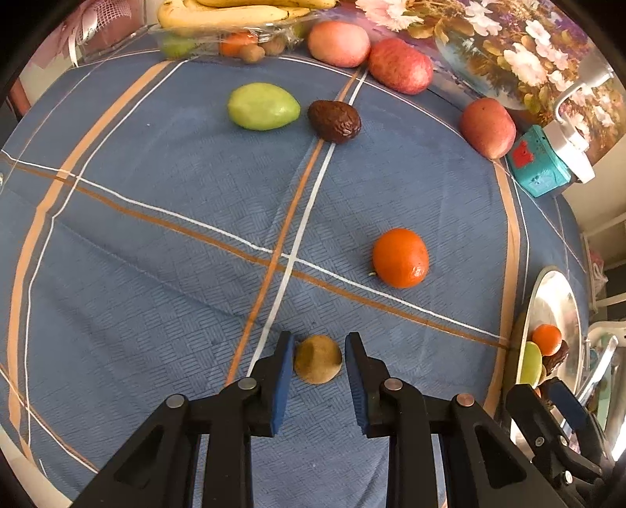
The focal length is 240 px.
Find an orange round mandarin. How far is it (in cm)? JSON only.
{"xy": [401, 254], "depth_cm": 12.7}
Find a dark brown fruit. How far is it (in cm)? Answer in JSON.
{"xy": [335, 120], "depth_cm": 14.7}
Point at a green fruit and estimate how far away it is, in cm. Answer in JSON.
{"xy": [257, 106], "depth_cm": 13.1}
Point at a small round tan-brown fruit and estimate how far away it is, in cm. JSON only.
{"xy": [318, 355], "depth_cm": 11.8}
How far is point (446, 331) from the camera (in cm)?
15.2
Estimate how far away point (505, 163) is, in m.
0.238
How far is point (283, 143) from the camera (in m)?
0.156
